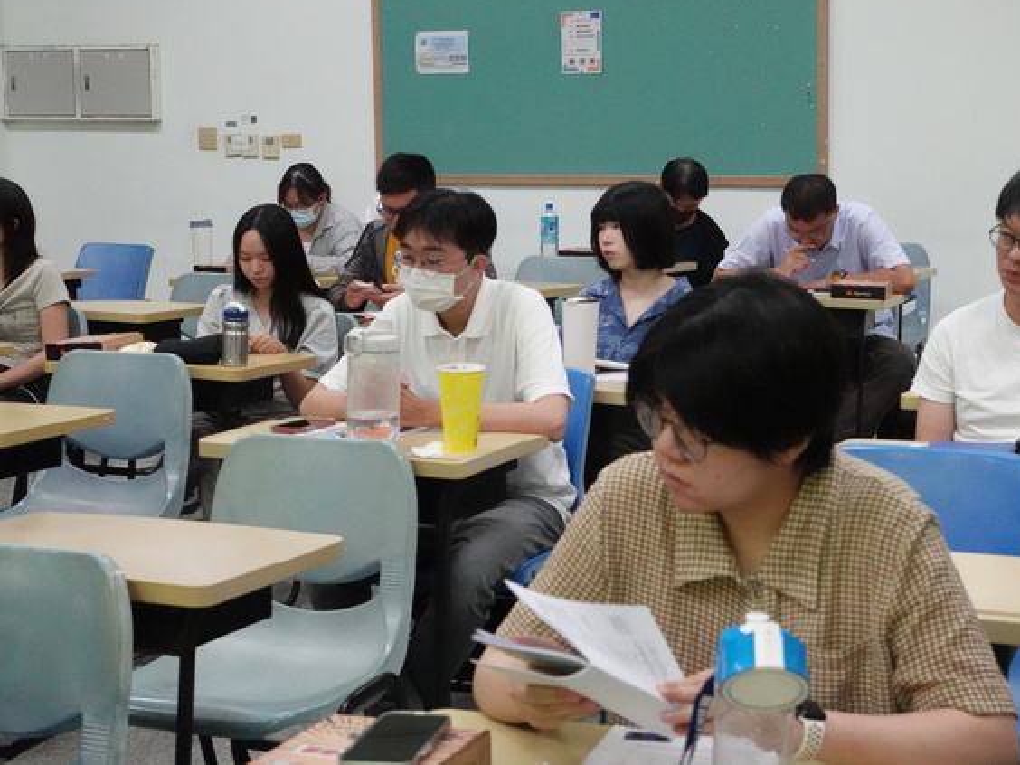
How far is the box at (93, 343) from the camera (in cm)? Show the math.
Edge pixels: (45, 353), (142, 336)
Real size parallel to the image plane ≈ 26.4 cm
Size in the image = √((142 − 45)² + (353 − 336)²) = 98 px
Focal length ≈ 1860 px
Distance from the camera = focal length × real size / size in the image = 1860 × 26.4 / 98 = 501.1 cm
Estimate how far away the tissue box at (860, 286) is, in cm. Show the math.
Edge pixels: (830, 285), (890, 289)
Real size parallel to the image plane ≈ 19.4 cm
Size in the image = √((890 − 830)² + (289 − 285)²) = 60 px
Distance from the camera = focal length × real size / size in the image = 1860 × 19.4 / 60 = 601.4 cm
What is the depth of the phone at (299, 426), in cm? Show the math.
Edge pixels: (270, 428), (336, 422)
Real size parallel to the image plane ≈ 12.5 cm
Size in the image = √((336 − 270)² + (428 − 422)²) = 66 px
Distance from the camera = focal length × real size / size in the image = 1860 × 12.5 / 66 = 352.3 cm
